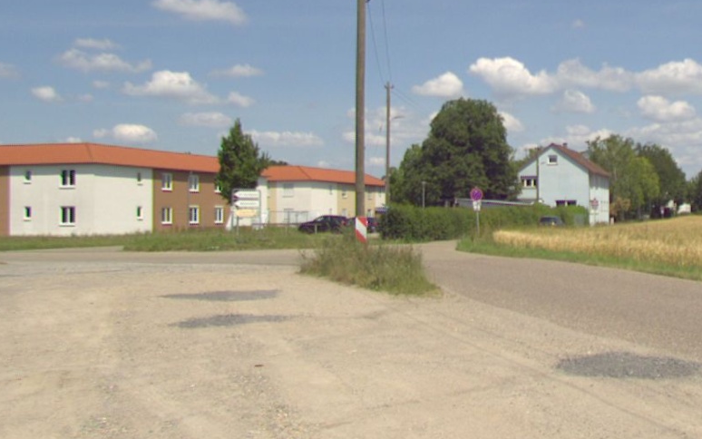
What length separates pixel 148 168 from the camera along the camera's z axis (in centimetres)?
7916

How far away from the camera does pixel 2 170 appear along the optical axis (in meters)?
75.8

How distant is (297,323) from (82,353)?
120 inches

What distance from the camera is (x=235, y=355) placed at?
1021cm

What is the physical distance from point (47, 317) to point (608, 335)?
8971 mm

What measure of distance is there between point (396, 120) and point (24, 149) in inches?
1508

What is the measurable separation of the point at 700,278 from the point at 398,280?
5.98 metres

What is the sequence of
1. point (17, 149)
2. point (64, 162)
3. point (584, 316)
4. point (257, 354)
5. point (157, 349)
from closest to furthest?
point (257, 354)
point (157, 349)
point (584, 316)
point (64, 162)
point (17, 149)

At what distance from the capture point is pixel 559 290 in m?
15.4

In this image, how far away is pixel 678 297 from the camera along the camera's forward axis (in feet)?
44.7

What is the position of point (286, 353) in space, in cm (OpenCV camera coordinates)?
(-67, 142, 1022)

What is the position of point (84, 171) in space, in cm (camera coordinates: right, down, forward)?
(-1967, -355, 7275)

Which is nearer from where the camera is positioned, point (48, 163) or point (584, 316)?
point (584, 316)

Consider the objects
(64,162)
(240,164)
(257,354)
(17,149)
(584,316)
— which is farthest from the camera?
(17,149)

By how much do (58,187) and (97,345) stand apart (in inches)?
2578

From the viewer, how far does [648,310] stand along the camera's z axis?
1205cm

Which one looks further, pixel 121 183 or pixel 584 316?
pixel 121 183

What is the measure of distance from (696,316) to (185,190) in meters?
74.9

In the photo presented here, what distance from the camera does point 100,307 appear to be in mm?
16010

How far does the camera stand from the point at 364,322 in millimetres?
12664

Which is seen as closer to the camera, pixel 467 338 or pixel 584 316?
pixel 467 338

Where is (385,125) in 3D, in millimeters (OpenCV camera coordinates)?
(2217, -5432, 54197)

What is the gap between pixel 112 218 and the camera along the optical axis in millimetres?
74635
